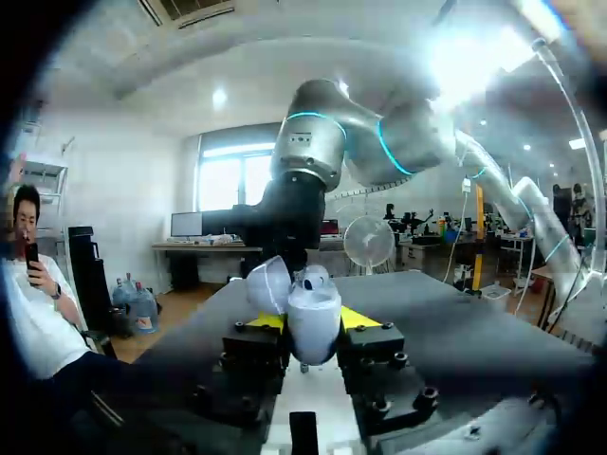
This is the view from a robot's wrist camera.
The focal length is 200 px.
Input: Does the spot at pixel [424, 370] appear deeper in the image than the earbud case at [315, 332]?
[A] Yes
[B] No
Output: A
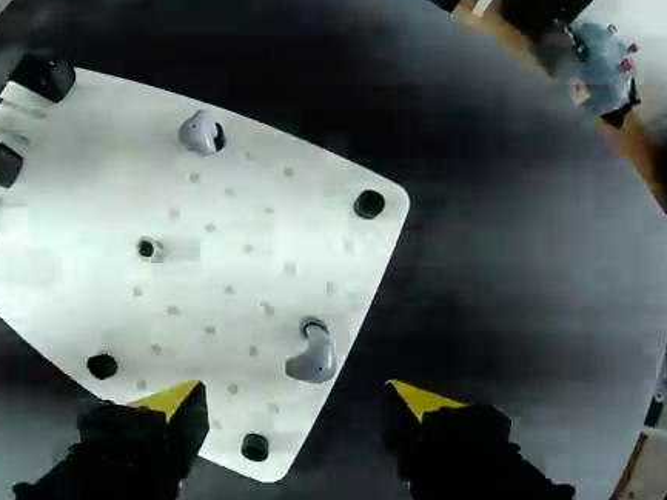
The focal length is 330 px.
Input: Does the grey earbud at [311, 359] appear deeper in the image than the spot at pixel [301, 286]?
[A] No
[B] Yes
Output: A
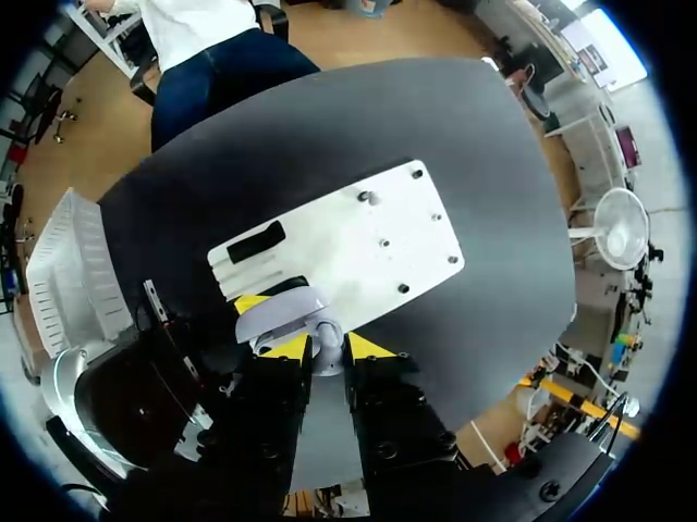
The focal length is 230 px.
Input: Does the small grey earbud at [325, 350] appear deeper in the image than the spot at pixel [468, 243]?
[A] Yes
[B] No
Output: B
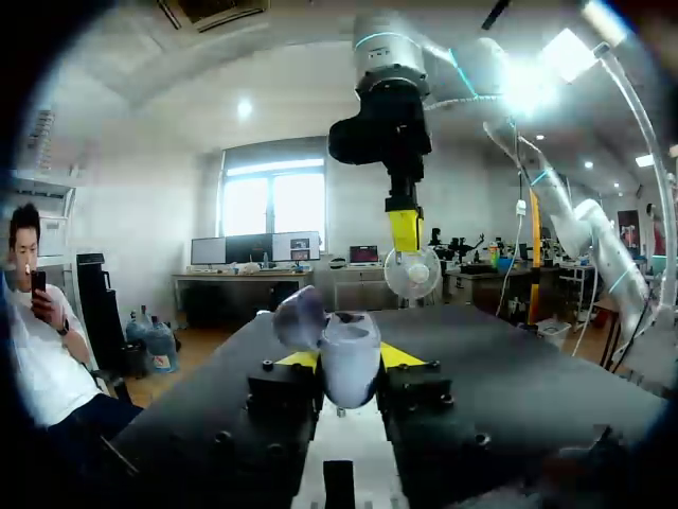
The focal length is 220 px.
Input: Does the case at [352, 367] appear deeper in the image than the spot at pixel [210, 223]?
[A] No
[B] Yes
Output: A
